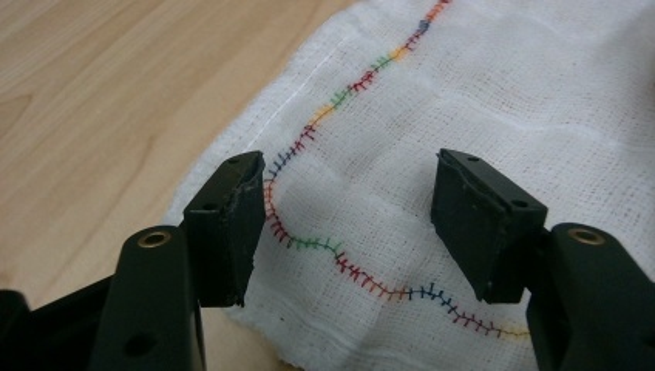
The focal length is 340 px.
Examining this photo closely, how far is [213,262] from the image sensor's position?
0.236ft

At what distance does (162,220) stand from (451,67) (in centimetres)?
11.8

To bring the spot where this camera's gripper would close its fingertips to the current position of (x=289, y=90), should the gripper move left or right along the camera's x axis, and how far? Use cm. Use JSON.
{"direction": "left", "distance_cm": 1.8}

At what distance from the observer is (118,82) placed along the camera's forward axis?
143mm

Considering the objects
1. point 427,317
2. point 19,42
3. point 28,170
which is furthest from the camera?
point 19,42

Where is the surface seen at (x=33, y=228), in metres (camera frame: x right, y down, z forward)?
(-0.105, 0.015, 0.119)

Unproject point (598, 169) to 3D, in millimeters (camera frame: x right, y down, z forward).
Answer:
(81, -5, 99)

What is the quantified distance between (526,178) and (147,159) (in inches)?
5.16

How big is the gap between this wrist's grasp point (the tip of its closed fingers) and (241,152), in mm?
33

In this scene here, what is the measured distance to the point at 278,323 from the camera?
0.089 metres

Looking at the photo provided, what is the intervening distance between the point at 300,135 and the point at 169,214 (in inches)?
2.02

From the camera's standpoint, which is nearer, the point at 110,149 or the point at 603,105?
the point at 603,105

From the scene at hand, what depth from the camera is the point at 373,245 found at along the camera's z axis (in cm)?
9.5

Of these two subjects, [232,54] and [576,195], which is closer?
[576,195]

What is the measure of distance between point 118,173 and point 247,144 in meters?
0.055

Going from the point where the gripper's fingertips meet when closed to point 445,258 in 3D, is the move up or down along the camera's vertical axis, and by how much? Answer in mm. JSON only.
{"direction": "down", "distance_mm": 25}

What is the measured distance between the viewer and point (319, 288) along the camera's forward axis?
0.092m

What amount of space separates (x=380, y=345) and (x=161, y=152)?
10.3cm

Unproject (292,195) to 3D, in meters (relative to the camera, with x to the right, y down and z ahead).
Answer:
(-0.011, 0.003, 0.101)

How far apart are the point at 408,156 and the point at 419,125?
0.045ft

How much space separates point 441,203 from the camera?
9.3 cm

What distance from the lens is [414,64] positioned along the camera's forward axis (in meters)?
0.128

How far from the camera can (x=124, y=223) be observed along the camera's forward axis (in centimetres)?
11.7

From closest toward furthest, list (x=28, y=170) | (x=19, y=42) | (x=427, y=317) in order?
(x=427, y=317)
(x=28, y=170)
(x=19, y=42)

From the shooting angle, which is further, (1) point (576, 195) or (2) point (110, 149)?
(2) point (110, 149)

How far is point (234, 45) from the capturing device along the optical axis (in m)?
0.146

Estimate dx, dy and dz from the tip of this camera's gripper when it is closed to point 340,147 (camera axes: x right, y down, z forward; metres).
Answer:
(-0.001, -0.008, 0.000)
